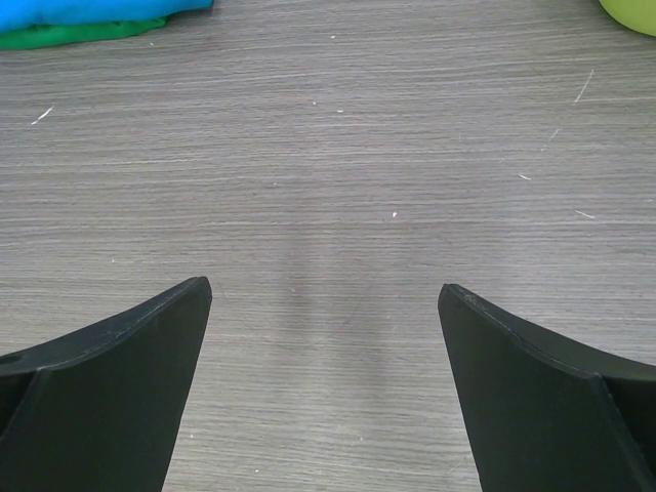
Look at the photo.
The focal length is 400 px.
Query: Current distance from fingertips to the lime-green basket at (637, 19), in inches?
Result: Distance is 11.8 inches.
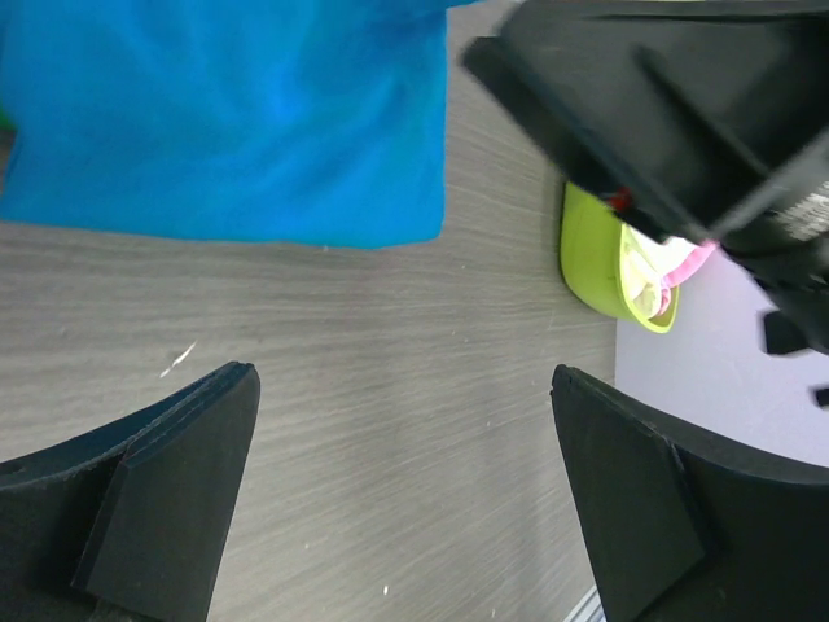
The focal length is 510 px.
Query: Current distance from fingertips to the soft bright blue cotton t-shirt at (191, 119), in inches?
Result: Distance is 5.0 inches.
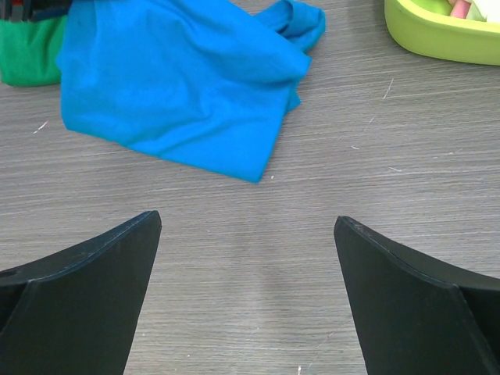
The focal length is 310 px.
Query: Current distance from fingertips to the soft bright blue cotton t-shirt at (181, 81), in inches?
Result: Distance is 7.9 inches.
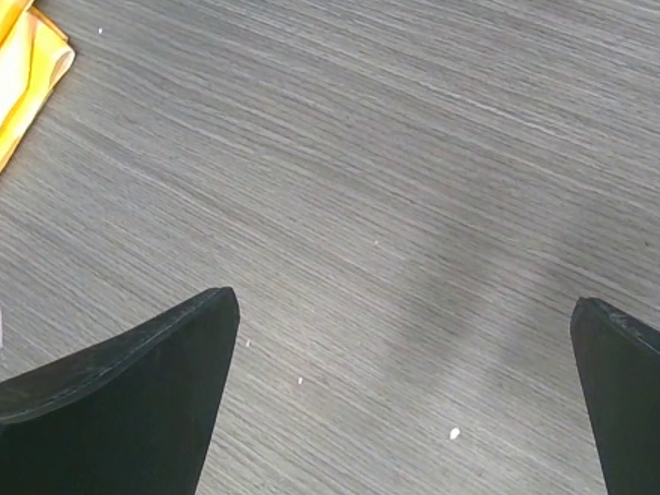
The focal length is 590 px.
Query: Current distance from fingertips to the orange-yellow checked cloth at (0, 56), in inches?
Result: Distance is 13.6 inches.
